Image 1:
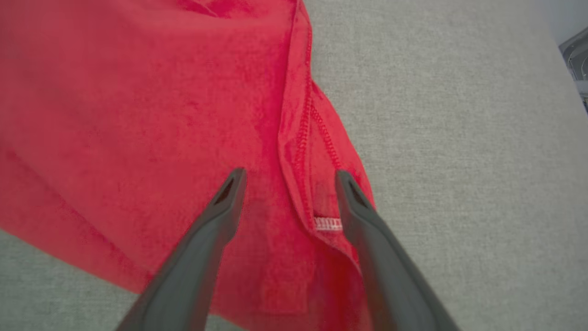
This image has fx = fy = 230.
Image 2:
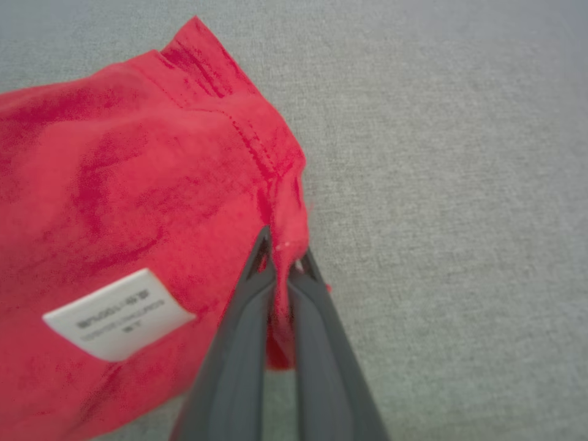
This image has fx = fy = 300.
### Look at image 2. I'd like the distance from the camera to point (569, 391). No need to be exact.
108 mm.

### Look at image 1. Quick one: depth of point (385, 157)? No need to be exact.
144 mm.

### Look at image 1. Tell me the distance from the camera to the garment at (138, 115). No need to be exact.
121 mm.

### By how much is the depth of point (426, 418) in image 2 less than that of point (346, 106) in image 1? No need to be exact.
49 mm.

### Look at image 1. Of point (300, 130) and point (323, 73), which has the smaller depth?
Point (300, 130).

